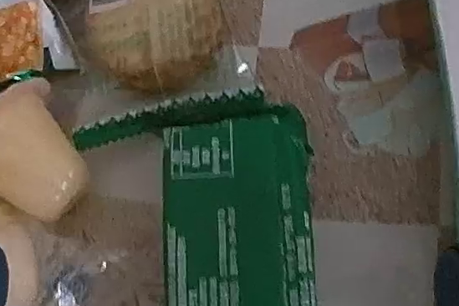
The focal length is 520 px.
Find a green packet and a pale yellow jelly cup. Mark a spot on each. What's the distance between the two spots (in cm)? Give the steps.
Green packet: at (237, 240), depth ≈ 13.7 cm
Pale yellow jelly cup: at (14, 150), depth ≈ 15.6 cm
Difference in the image plane ≈ 7.4 cm
Depth difference = 15.6 - 13.7 = 1.9 cm
Distance = √(difference in the image plane² + depth difference²) = √(7.4² + 1.9²) = 7.6 cm
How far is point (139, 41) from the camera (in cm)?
17.5
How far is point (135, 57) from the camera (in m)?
0.173
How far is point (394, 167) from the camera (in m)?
0.160
